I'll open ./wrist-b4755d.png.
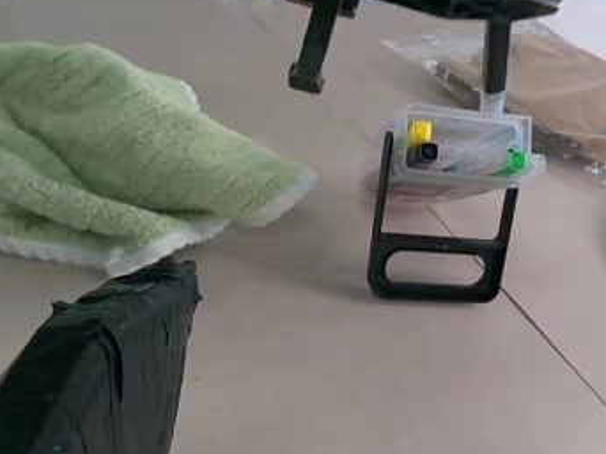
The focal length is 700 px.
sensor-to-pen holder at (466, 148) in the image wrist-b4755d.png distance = 33.0 cm
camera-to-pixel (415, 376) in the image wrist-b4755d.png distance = 32.8 cm
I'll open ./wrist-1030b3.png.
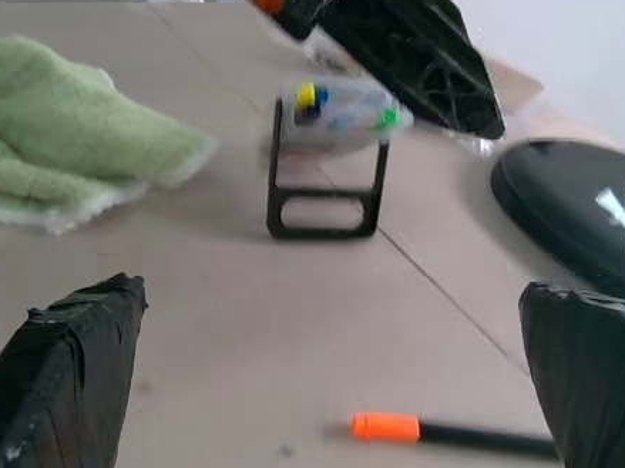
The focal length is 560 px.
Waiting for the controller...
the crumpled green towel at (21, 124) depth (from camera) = 33.1 cm
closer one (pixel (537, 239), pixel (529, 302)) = pixel (529, 302)
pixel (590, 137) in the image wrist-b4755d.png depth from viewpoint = 51.3 cm
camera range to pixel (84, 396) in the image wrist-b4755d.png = 6.7 cm
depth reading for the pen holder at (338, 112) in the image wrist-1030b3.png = 30.8 cm
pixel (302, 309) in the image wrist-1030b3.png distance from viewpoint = 31.2 cm
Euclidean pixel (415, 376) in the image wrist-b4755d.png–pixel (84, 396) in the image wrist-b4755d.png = 27.7 cm
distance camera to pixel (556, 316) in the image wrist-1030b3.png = 9.0 cm
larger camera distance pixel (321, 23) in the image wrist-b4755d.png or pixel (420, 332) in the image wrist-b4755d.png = pixel (420, 332) in the image wrist-b4755d.png
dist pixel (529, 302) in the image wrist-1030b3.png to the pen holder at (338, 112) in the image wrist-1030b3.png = 22.3 cm
